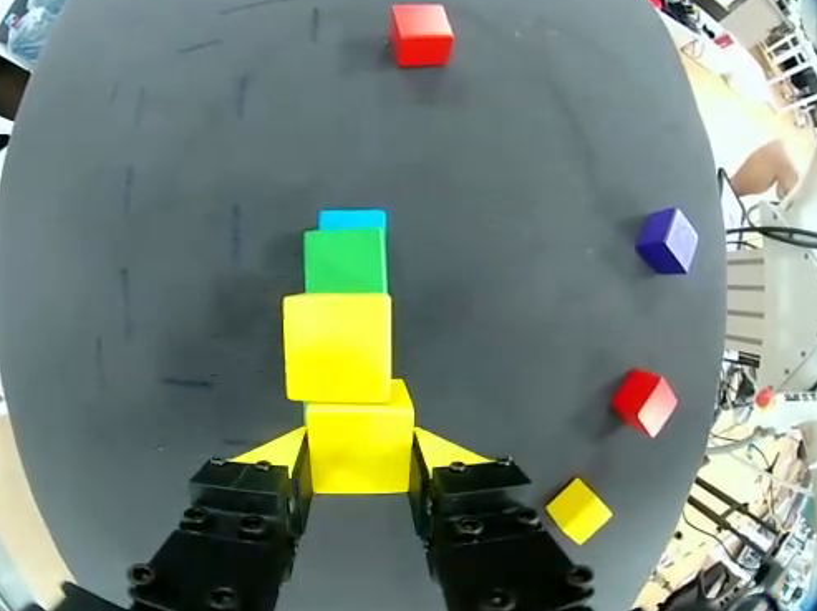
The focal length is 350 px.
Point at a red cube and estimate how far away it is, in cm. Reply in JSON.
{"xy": [421, 35], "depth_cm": 14.7}
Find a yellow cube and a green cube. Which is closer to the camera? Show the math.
Yellow cube: pixel (337, 333), depth: about 9.6 cm
Green cube: pixel (345, 260), depth: about 12.4 cm
Compare the depths: 9.6 < 12.4
Closer: yellow cube
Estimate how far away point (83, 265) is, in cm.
19.3
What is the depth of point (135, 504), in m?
0.197
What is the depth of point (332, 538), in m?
0.190
